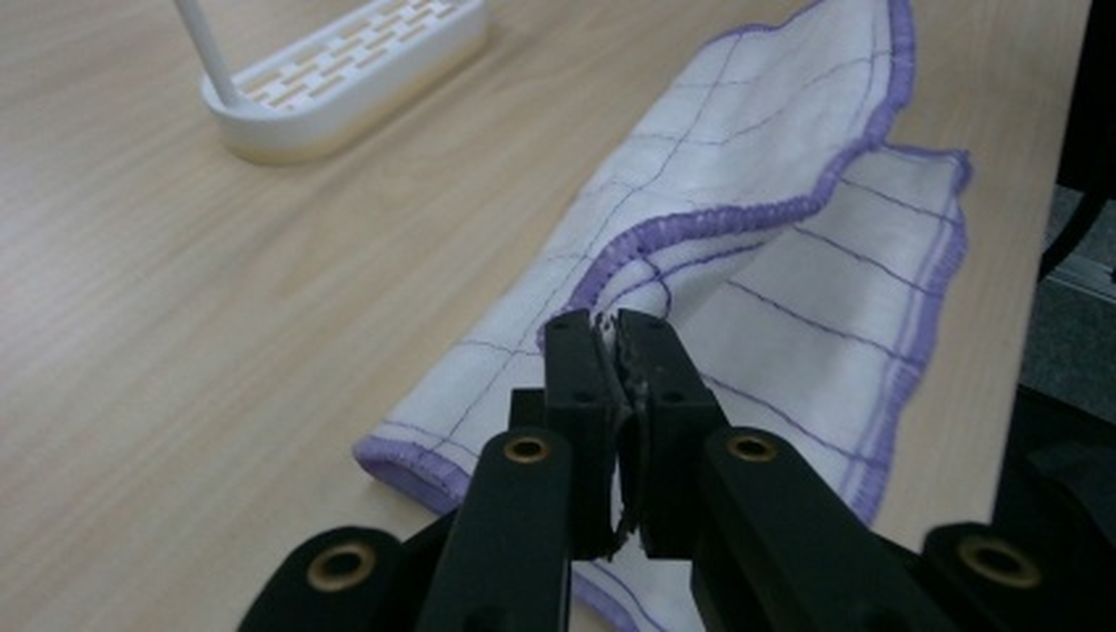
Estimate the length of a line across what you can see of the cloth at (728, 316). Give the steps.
Real span ≈ 15.7 cm
Endpoints: (582, 189), (890, 457)
Apparent span = √((890 − 582)² + (457 − 189)²) = 408 px
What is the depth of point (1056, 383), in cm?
98.1
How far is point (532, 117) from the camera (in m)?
0.288
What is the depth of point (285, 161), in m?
0.256
